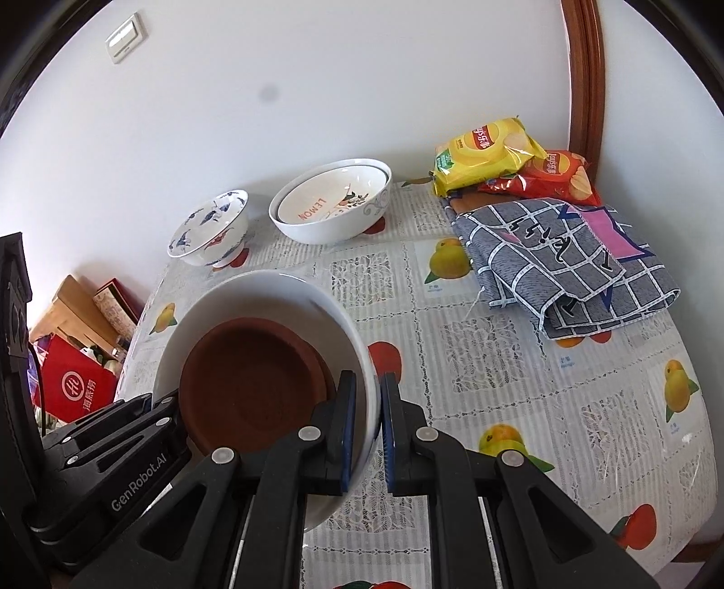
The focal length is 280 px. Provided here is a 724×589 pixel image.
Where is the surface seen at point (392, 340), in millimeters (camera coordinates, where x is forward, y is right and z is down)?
(291, 25, 33)

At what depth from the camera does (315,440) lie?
0.074 metres

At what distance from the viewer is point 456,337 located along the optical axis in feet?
0.904

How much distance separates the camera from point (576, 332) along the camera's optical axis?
0.743 ft

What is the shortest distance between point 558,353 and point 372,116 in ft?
1.497

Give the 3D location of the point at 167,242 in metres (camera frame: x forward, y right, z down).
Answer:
(0.548, -0.498, -0.166)

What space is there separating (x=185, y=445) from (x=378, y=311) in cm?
24.8

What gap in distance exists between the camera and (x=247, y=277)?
13.0cm

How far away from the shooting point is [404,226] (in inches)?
15.74

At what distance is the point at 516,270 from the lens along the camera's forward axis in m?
0.231

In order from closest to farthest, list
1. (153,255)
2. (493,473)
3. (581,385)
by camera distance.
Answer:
1. (493,473)
2. (581,385)
3. (153,255)

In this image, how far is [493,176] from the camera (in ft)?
1.135

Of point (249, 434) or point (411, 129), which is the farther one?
point (411, 129)

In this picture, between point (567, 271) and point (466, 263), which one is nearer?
point (567, 271)

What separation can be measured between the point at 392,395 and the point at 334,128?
481 mm

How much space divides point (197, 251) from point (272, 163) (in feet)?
0.724

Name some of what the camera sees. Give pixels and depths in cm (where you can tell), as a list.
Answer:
- brown bowls (253, 376): 12.2 cm
- folded checked cloth (565, 258): 26.0 cm
- red bag (76, 390)

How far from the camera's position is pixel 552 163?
1.056ft
